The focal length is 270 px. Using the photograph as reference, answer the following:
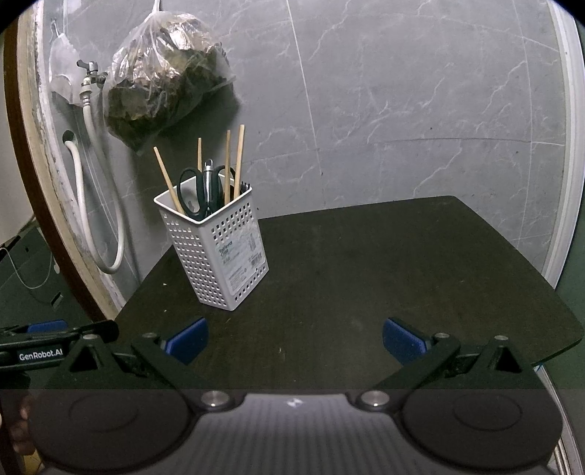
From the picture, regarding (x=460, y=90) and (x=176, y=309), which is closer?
(x=176, y=309)

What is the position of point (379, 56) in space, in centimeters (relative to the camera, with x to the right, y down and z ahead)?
(17.5, -37.6, 45.3)

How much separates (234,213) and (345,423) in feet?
1.054

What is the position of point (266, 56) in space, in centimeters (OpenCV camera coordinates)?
(-5.3, -37.0, 47.0)

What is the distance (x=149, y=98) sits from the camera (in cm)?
38.8

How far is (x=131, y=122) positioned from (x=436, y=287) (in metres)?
0.556

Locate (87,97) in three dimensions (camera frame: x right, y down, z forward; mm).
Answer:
(-446, -314, 413)

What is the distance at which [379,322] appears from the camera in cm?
29.5

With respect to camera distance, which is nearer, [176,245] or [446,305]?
[446,305]

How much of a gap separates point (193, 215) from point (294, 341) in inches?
8.05

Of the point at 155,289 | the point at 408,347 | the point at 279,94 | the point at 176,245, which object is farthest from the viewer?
the point at 279,94

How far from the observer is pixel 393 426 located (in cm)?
4.0

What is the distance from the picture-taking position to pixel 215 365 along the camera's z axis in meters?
0.281

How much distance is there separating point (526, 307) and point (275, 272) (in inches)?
14.76

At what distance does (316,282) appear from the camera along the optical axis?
38.7 cm

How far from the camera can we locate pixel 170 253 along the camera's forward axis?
0.568 m

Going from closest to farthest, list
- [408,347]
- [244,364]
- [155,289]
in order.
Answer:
[408,347] < [244,364] < [155,289]

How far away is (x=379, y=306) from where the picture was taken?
31.8cm

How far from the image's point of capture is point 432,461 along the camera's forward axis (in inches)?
1.14

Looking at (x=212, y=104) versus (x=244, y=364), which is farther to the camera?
(x=212, y=104)

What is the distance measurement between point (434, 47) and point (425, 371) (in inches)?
25.04

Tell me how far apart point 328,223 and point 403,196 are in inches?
7.80

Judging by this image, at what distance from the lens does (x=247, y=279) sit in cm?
38.4
